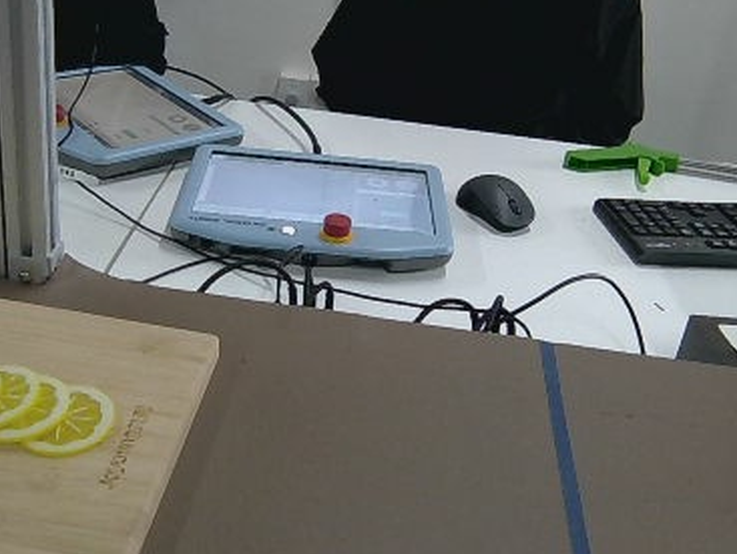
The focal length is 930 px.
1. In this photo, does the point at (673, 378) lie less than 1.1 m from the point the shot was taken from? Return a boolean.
true
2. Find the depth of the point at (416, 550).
51.3 cm
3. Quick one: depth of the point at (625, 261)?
105.7 cm
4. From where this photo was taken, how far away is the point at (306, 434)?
58.2 cm
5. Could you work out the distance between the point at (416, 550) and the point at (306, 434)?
10.7 cm
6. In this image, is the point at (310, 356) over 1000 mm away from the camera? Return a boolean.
false
